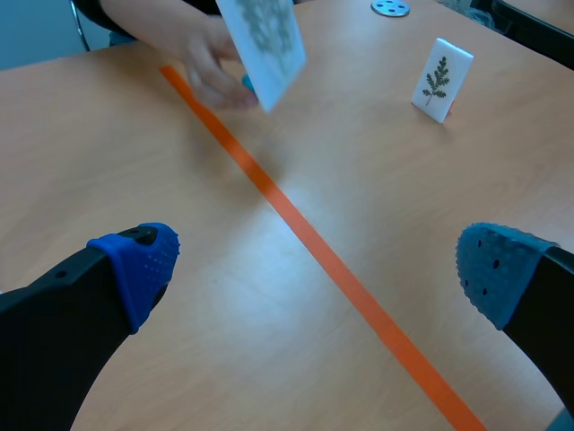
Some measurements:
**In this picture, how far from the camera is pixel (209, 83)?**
35.2cm

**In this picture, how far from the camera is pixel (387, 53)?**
54.8cm

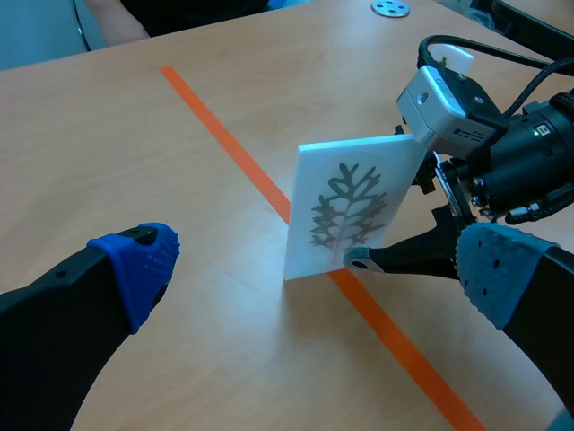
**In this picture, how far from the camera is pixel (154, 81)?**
47.5cm

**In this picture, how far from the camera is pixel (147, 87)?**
46.6cm

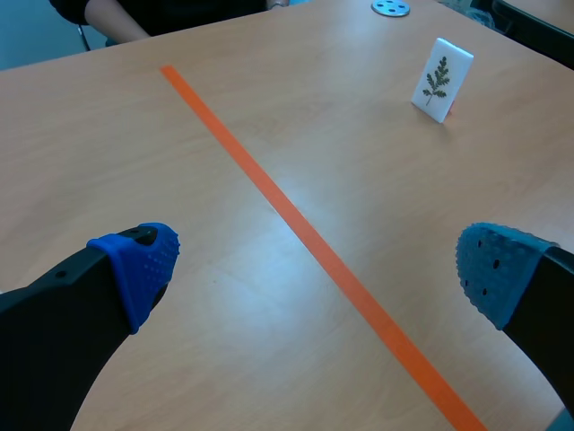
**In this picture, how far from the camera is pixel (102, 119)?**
42.5cm

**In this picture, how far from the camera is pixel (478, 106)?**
49.0cm

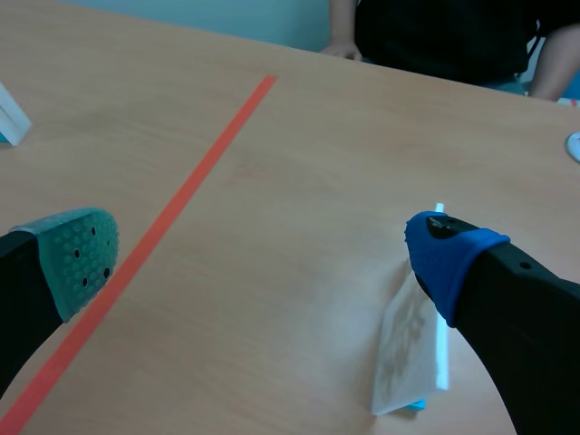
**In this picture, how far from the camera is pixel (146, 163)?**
46.0cm

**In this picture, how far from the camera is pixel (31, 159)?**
46.0cm

